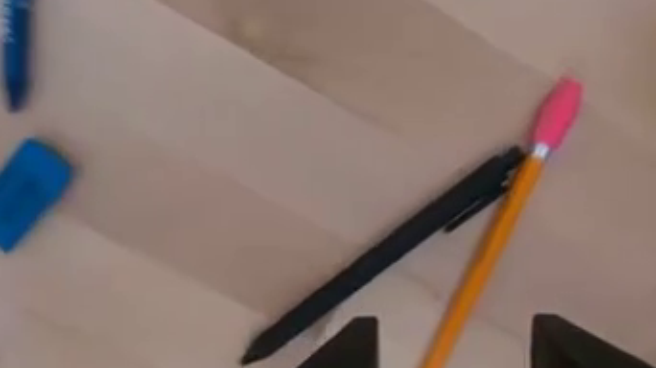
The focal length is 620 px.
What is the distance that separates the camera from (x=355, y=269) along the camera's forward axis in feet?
0.81

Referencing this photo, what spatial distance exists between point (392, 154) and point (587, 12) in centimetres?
8.5

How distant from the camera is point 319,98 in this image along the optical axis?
233 mm

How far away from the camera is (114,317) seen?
0.27 metres

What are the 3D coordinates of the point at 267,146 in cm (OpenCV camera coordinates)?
(-2.2, -1.4, 24.0)

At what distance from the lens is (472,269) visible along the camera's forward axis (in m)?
0.25

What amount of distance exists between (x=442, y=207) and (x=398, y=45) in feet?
0.20

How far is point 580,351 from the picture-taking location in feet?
0.28

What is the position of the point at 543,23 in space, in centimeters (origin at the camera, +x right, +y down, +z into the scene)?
(7.6, -5.6, 21.6)

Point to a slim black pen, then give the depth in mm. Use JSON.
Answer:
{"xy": [374, 263], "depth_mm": 245}

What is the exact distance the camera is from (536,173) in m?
0.23

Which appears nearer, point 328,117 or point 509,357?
point 328,117

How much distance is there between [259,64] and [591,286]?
0.16 meters

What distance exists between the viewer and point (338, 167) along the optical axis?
0.24 metres

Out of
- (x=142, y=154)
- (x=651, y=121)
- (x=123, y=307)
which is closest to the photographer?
(x=651, y=121)

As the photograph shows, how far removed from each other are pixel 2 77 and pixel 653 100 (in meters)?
0.23

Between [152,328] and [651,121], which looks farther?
[152,328]

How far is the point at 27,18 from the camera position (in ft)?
0.77
